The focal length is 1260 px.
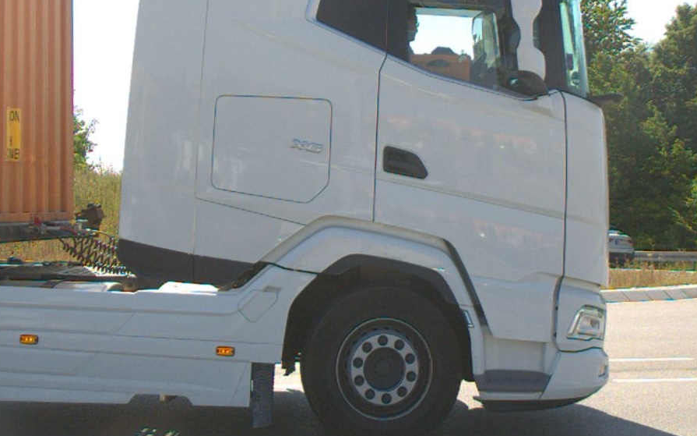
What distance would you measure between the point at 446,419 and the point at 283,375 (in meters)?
1.54

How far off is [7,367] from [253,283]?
5.18 ft

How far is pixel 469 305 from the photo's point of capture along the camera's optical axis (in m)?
7.59

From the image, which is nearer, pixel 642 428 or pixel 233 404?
pixel 642 428

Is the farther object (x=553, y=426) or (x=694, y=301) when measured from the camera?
(x=694, y=301)

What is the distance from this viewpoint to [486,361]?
7.74 meters

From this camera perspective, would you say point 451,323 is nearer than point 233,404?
Yes

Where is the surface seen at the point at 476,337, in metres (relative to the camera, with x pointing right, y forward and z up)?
(0.78, 7.65, -0.68)

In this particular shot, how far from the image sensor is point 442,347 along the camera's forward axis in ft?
25.3

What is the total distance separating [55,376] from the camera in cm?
767

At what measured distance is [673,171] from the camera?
55802 mm

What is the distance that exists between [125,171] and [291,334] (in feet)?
4.51

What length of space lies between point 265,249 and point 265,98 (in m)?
0.88

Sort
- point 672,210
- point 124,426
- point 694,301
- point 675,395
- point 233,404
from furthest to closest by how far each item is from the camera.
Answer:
point 672,210
point 694,301
point 675,395
point 233,404
point 124,426

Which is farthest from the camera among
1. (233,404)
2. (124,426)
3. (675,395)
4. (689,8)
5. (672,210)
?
(689,8)

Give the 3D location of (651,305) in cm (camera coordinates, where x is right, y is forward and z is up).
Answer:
(444, 1859, -122)

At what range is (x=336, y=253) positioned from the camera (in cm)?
758

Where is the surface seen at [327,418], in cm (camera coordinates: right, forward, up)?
(-13, 760, -114)

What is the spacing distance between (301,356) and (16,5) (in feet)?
12.7

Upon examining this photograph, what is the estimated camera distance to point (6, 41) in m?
9.60

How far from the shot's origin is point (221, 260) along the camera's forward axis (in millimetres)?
7667

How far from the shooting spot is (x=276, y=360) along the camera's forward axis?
24.6 ft

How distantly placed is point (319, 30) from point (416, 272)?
1541mm
